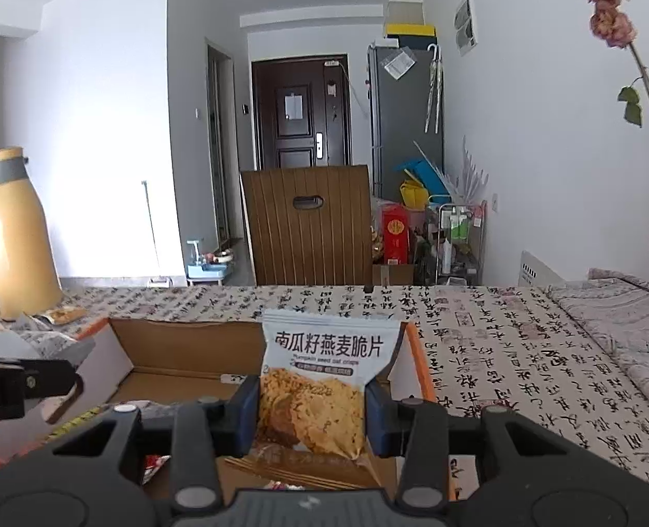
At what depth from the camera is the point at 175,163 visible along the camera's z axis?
263.9 centimetres

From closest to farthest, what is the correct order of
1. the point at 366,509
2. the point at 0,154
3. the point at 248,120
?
1. the point at 366,509
2. the point at 0,154
3. the point at 248,120

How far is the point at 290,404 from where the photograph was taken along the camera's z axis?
12.2cm

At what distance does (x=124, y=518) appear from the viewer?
0.04 meters

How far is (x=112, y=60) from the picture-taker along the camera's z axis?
91.14 inches

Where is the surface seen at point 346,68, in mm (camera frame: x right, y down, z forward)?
(281, -2362, 4227)

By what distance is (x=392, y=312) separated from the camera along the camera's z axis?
0.54 metres

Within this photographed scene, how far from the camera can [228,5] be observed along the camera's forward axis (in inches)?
136.23

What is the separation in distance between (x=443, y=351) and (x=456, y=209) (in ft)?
5.03

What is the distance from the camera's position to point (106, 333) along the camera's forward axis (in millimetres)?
366

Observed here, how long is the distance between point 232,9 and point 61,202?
280.9 centimetres

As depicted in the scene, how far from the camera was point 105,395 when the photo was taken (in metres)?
0.34

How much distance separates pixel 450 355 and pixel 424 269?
1.70 metres

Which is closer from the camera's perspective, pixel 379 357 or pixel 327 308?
pixel 379 357

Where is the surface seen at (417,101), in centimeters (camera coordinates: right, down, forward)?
(71.9, -125.8, 273.4)

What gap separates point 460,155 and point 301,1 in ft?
9.02

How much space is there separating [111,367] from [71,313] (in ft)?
0.85

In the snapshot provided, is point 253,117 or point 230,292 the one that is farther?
point 253,117

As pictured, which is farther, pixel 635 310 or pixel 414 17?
pixel 414 17

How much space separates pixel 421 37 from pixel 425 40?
5.0 centimetres

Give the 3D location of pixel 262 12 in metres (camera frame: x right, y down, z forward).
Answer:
(-0.695, -2.980, 3.815)

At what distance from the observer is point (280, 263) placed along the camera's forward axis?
1159mm

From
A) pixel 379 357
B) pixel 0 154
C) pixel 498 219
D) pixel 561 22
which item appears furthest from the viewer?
pixel 498 219
